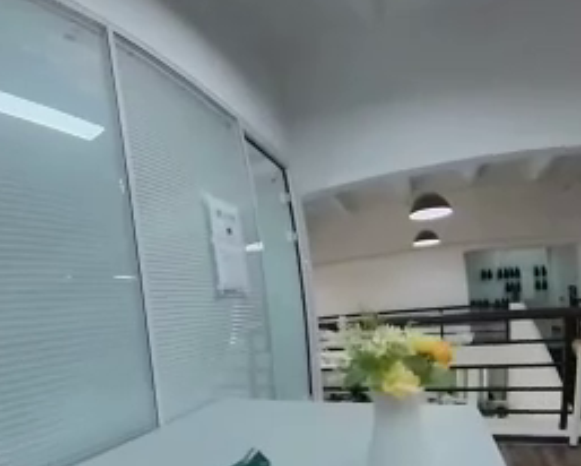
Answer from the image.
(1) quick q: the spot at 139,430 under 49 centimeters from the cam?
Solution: no
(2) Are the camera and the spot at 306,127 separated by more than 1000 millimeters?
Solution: yes
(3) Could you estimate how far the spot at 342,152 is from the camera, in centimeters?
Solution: 333.5 centimeters
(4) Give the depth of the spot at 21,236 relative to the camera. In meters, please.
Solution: 0.733 meters
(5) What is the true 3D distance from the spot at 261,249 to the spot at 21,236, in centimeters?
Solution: 166.1 centimeters
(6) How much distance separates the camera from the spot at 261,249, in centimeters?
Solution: 231.2 centimeters
